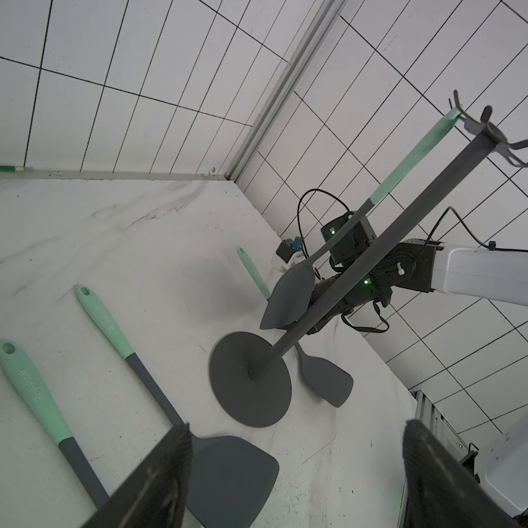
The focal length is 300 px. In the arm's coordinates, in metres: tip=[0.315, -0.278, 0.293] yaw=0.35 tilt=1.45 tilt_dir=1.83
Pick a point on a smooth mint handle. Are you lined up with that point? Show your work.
Smooth mint handle: pixel (17, 365)
Where the gripper would land, going straight down: below the picture
Offset right in the picture ~ -0.129 m
Offset up in the picture ~ 0.128 m
Picture right, in the arm's axes = (cos(yaw), sin(yaw)) = (cos(0.35), sin(0.35)) = (0.939, 0.343)
Picture up, in the arm's axes = (-sin(yaw), cos(yaw)) = (-0.343, 0.939)
Move = offset right * picture right + offset up * picture up = -0.129 * (0.939, 0.343) + 0.128 * (-0.343, 0.939) = (-0.165, 0.076) m
Goal = tip + move = (0.315, -0.278) + (-0.165, 0.076) = (0.150, -0.202) m
Distance to move = sqrt((-0.165)**2 + 0.076**2) = 0.182 m
Lined up (within 0.02 m)? 0.182 >= 0.02, so no
